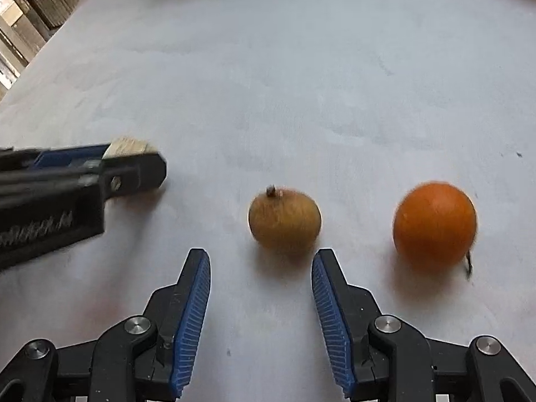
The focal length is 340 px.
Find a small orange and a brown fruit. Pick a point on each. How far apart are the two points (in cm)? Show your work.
Small orange: pixel (436, 226), depth ≈ 9.9 cm
Brown fruit: pixel (284, 218), depth ≈ 12.1 cm
Gap across the image ≈ 4.8 cm
Depth gap = 12.1 - 9.9 = 2.2 cm
Distance = √(gap across the image² + depth gap²) = √(4.8² + 2.2²) = 5.3 cm
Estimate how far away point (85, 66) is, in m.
0.273
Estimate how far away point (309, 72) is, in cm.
18.6
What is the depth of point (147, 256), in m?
0.156
